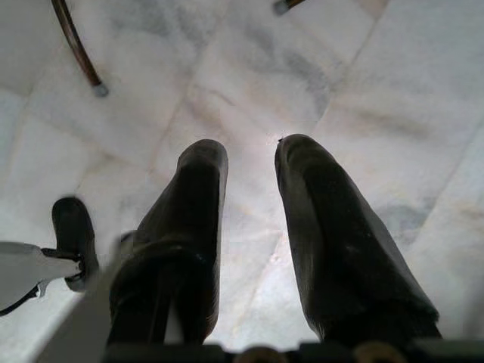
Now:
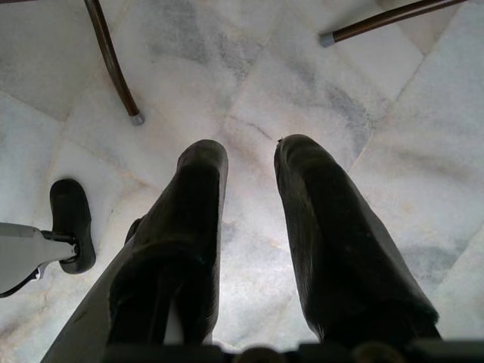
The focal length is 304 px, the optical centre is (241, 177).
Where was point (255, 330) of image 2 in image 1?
[230, 302]
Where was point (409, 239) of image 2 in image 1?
[378, 199]
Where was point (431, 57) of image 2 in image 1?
[382, 21]
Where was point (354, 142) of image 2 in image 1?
[315, 105]
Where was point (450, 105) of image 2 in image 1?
[404, 66]
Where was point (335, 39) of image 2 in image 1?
[288, 5]
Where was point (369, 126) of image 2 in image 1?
[329, 89]
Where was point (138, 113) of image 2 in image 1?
[100, 83]
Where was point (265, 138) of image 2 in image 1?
[229, 104]
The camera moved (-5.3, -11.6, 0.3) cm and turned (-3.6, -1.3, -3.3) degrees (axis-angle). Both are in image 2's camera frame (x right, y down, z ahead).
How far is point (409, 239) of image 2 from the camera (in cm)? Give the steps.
Match in image 1: (378, 199)
Lens distortion: small
Corrected for the turn = (378, 199) rotated by (3.6, 1.3, 3.3) degrees = (385, 188)
Parallax in y = 188 - 239 = -51 px
Pixels from centre = 188 - 177 = 11 px
Depth = (focal length × move down - pixels from centre × move ahead) / parallax = (304 × (-11.6) - 11 × 0.3) / (-51) = (-3526.4 - 3.3) / (-51) = -3529.7 / (-51) = 69.2 cm
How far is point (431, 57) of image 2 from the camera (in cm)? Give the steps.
Match in image 1: (382, 21)
Lens distortion: small
Corrected for the turn = (382, 21) rotated by (3.6, 1.3, 3.3) degrees = (405, 3)
Parallax in y = 3 - 57 = -54 px
Pixels from centre = 3 - 177 = -174 px
Depth = (focal length × move down - pixels from centre × move ahead) / parallax = (304 × (-11.6) - (-174) × 0.3) / (-54) = (-3526.4 - (-52.2)) / (-54) = -3474.2 / (-54) = 64.3 cm
